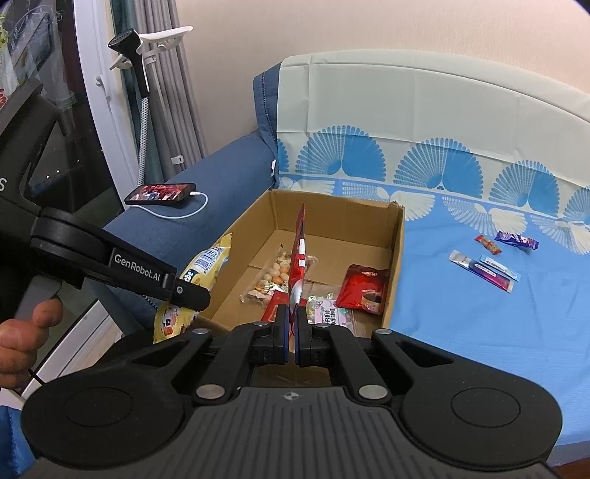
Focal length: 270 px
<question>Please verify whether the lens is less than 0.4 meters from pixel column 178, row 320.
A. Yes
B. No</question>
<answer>A</answer>
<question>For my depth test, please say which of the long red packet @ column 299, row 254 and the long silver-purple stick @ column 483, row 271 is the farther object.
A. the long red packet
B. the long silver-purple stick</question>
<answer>B</answer>
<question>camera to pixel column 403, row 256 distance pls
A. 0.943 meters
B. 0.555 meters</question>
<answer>B</answer>
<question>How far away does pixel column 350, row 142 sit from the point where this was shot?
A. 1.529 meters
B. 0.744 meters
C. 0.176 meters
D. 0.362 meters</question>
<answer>B</answer>
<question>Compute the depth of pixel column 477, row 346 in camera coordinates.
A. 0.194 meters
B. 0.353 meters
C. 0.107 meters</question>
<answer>B</answer>
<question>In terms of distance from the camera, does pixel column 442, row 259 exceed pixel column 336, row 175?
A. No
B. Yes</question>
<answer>A</answer>
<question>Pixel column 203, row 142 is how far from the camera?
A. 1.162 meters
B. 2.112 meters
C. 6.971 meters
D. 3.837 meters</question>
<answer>A</answer>
